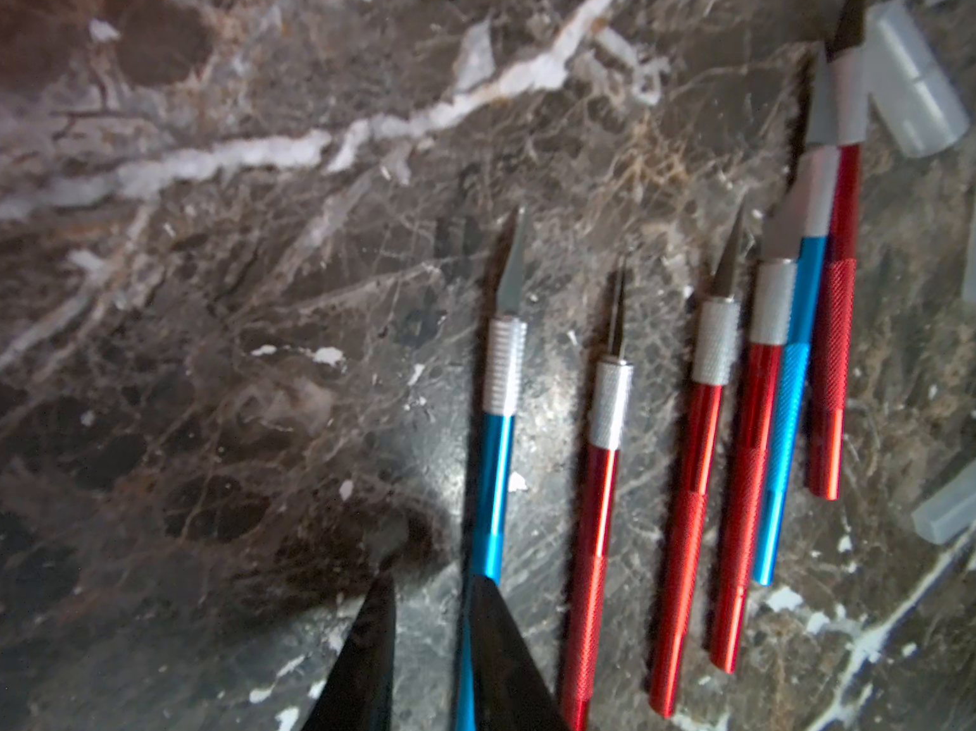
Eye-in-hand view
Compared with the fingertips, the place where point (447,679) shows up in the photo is lower.
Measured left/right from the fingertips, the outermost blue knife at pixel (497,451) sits 1.6 centimetres to the right.
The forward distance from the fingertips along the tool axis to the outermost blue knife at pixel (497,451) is 1.9 centimetres.
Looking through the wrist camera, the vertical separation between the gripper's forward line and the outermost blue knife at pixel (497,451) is 2.4 centimetres up.
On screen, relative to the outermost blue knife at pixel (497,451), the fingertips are lower.
